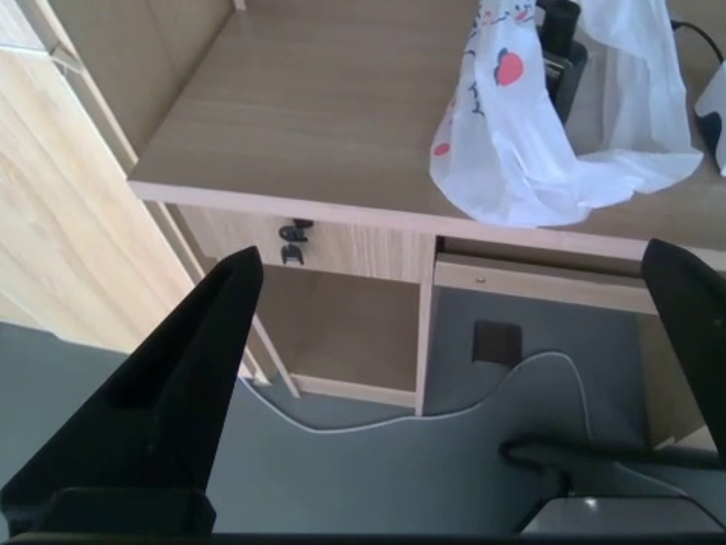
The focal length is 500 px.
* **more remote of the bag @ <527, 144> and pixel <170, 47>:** pixel <170, 47>
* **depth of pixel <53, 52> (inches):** 18.8
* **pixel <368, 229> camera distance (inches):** 21.1
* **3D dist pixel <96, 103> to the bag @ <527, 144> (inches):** 16.8
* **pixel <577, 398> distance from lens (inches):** 42.6
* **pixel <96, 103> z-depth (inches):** 20.9
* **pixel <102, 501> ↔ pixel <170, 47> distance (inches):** 25.3
